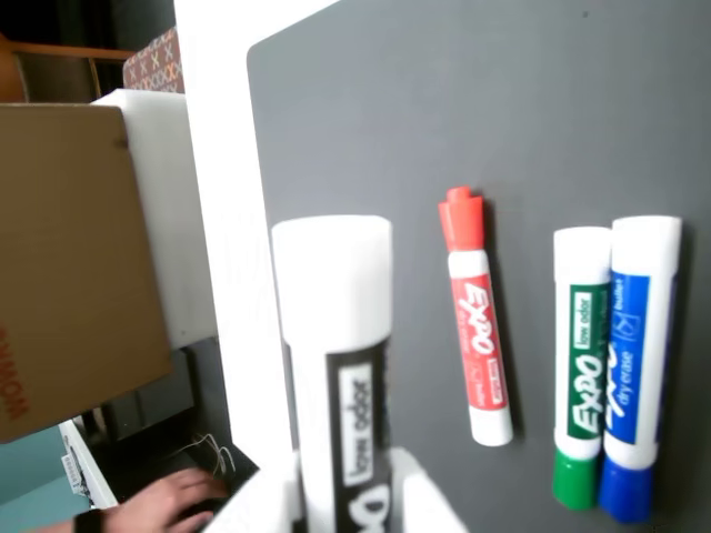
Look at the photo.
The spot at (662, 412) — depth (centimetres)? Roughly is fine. The spot at (662, 412) sits about 15 centimetres away.
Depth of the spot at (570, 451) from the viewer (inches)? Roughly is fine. Approximately 6 inches.
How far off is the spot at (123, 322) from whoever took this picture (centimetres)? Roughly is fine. It's roughly 58 centimetres from the lens.
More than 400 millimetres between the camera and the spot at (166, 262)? yes
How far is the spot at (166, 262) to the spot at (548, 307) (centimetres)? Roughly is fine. The distance is about 58 centimetres.
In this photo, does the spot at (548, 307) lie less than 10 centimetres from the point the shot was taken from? no
